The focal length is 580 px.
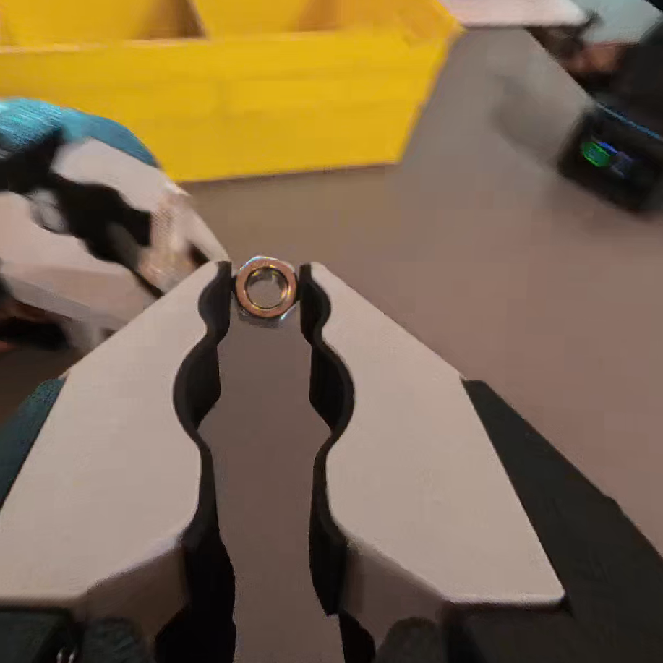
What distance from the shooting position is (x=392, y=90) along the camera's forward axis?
0.37 metres

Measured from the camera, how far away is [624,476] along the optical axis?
1.003 feet

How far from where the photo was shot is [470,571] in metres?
0.07

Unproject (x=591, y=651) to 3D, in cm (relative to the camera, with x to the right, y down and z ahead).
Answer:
(2.5, 3.2, 6.3)

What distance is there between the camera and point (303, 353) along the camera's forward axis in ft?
1.04

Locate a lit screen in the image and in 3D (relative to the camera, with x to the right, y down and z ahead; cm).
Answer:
(617, 154), at (19.1, -12.3, 42.1)

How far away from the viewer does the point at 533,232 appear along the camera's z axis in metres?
0.41

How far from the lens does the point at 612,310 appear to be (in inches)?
14.82

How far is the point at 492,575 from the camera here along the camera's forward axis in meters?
0.07

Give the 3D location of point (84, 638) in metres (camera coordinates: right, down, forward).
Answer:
(-0.027, 0.032, 0.060)

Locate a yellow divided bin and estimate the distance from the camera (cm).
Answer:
(212, 45), 30.6 cm

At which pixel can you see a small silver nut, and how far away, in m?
(265, 293), 0.151 m

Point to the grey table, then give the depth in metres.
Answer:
(550, 338), 0.354 metres

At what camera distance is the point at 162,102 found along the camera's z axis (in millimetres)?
325
